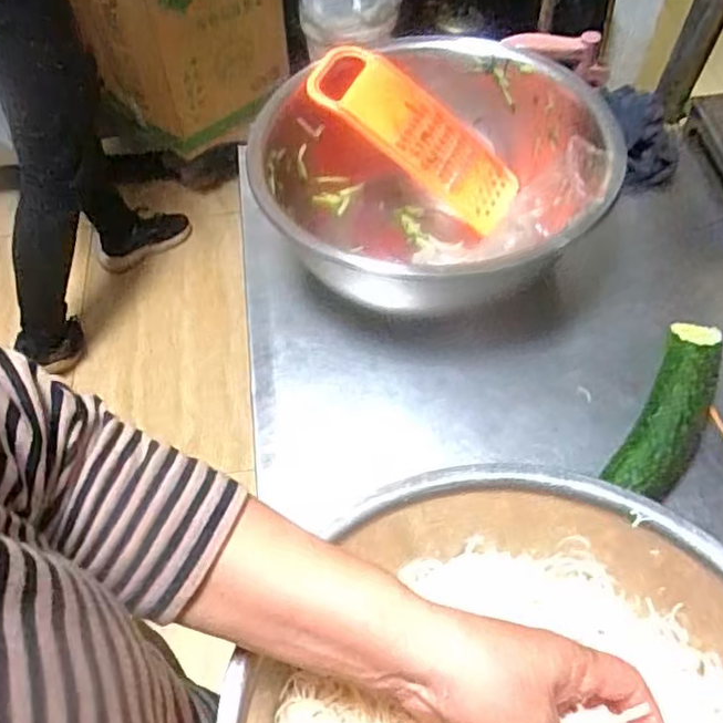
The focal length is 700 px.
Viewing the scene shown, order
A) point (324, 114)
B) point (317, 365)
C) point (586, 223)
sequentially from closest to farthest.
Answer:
point (586, 223)
point (317, 365)
point (324, 114)

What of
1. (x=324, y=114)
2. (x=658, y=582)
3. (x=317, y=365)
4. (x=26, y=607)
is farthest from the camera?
(x=324, y=114)

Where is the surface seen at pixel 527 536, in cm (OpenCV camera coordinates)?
(11.4, 12.2, 48.8)

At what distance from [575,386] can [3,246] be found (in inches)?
71.64

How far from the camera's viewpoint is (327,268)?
0.69 metres

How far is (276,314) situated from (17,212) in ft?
5.06

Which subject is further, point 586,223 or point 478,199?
point 478,199

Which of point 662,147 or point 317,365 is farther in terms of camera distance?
point 662,147

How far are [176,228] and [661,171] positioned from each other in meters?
1.39

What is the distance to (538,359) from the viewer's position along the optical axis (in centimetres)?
65.2

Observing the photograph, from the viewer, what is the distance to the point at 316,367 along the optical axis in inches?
25.84

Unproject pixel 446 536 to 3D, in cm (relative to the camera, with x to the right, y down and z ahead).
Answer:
(5.9, 12.3, 48.8)

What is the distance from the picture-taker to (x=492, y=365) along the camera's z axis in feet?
2.12

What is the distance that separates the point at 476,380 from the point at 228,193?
5.144ft

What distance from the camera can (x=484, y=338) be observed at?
0.66 meters

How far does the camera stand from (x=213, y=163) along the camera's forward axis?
1956 millimetres

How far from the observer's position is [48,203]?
1.93 m

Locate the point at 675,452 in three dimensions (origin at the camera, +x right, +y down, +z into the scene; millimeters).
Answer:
(239, 71, 549)

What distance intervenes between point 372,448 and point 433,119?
0.36 metres

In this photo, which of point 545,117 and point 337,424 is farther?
point 545,117

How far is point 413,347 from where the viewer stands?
66.0 cm

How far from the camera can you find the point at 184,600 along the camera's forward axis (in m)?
0.33

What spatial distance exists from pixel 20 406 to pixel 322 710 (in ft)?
0.86
